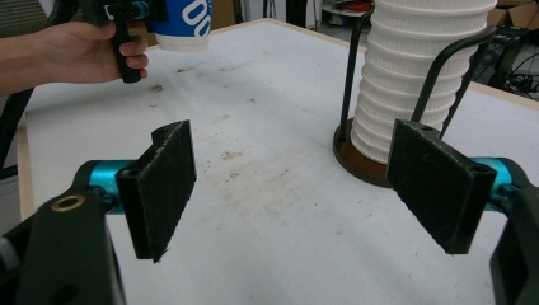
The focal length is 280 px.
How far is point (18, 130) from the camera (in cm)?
35.1
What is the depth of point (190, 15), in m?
0.29
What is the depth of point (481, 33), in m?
0.18
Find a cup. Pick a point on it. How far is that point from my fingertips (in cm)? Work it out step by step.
Where the fingertips would meet: at (291, 168), depth ~ 11.2 cm
Cup: at (182, 33), depth ~ 29.7 cm
Forward = object depth - fingertip depth = 29.7 - 11.2 = 18.5 cm
Right of the fingertips ~ -10.3 cm
Down from the fingertips ~ -13.4 cm
Total distance = sqrt(forward**2 + right**2 + down**2) = sqrt(18.5**2 + (-10.3)**2 + (-13.4)**2) = 25.1 cm
